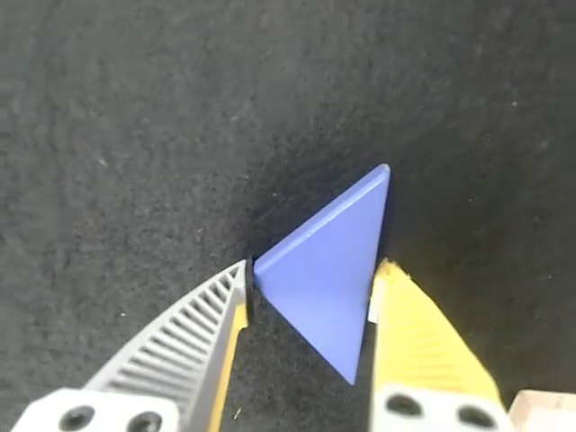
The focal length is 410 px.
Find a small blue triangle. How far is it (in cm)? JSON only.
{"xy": [315, 276], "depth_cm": 11.6}
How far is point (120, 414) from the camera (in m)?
0.070
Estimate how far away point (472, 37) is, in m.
0.104
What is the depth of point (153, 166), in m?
0.117
